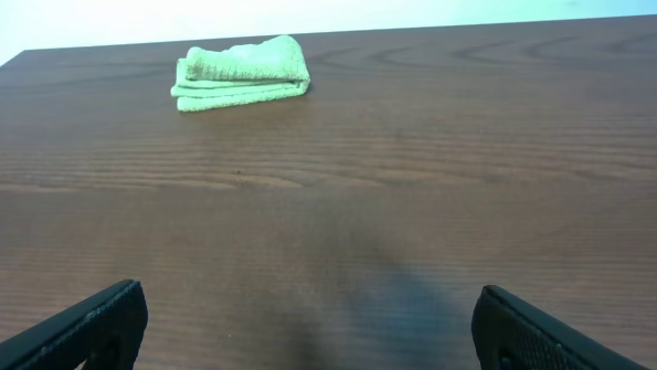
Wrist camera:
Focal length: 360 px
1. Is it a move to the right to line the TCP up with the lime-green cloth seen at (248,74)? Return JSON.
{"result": false}
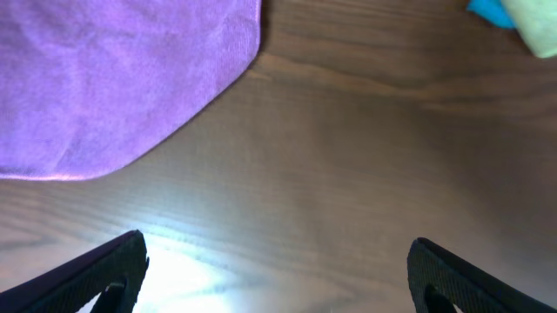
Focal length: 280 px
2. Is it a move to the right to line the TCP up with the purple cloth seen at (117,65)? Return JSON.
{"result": false}
